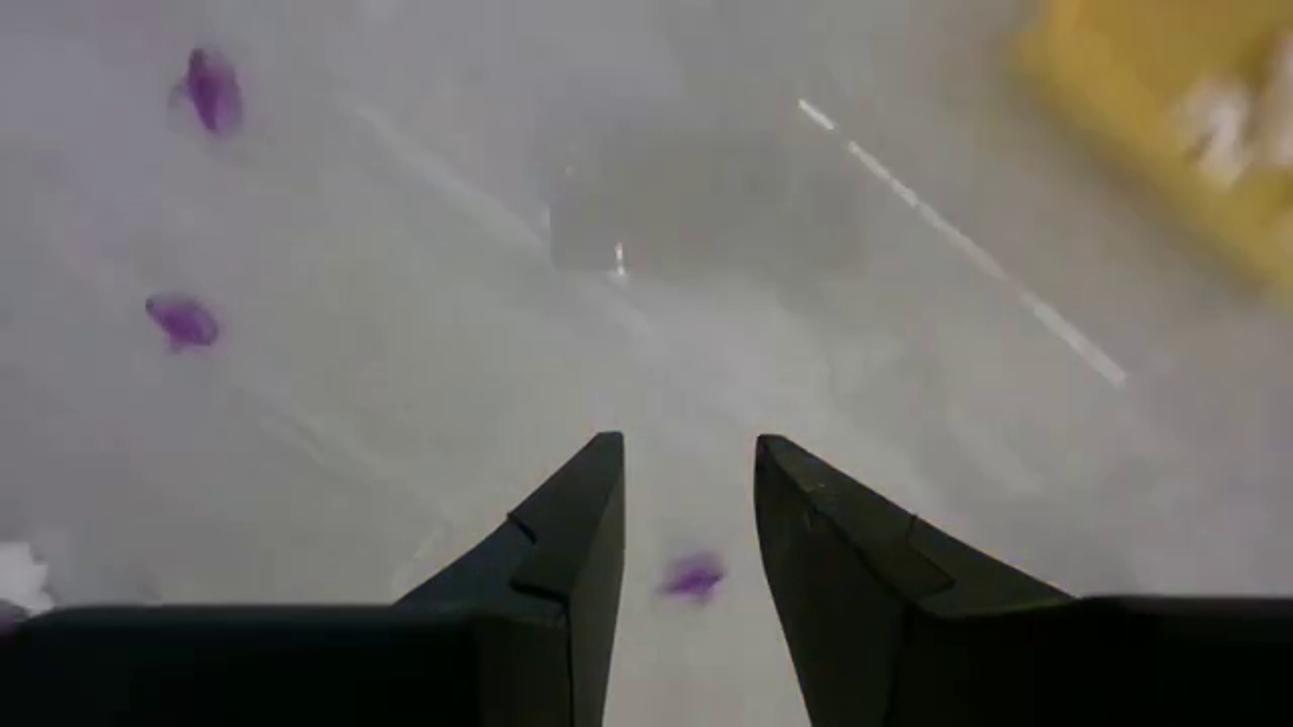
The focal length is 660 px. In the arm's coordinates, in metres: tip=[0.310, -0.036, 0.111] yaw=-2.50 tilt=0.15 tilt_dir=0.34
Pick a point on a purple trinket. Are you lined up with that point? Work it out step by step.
Purple trinket: pixel (693, 578)
Spot straight below the gripper: (726, 313)
Gap right in the image ≈ -0.008 m
Gap up in the image ≈ -0.103 m
Image right, in the arm's axes = (cos(yaw), sin(yaw)) = (cos(-2.50), sin(-2.50)) = (-0.801, -0.598)
Image up, in the arm's axes = (-sin(yaw), cos(yaw)) = (0.598, -0.801)
Move = gap right * image right + gap up * image up = -0.008 * (-0.801, -0.598) + (-0.103) * (0.598, -0.801) = (-0.055, 0.087) m
Goal = tip + move = (0.310, -0.036) + (-0.055, 0.087) = (0.255, 0.051) m
Distance to move = sqrt((-0.055)^2 + 0.087^2) = 0.103 m
Lined up (within 0.02 m)? 0.103 >= 0.02, so no
